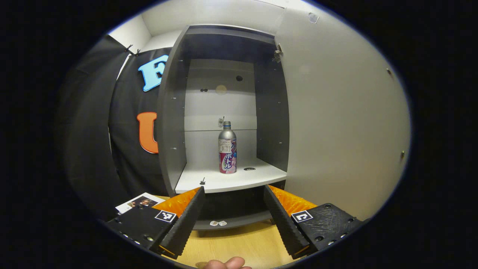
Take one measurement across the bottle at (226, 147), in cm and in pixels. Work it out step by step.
True size ~ 6.1 cm
Edge pixels: (218, 147), (236, 147)
Size in the image = 236 - 218 = 18 px
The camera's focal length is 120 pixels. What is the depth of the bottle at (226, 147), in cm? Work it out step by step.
Depth = focal length * true size / size in the image = 120 * 6.1 / 18 = 40.7 cm
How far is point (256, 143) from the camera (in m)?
0.616
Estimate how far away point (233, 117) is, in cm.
58.0
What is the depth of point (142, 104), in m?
0.578
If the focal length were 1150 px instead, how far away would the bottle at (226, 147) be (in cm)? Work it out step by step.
Depth = focal length * true size / size in the image = 1150 * 6.1 / 18 = 389.7 cm
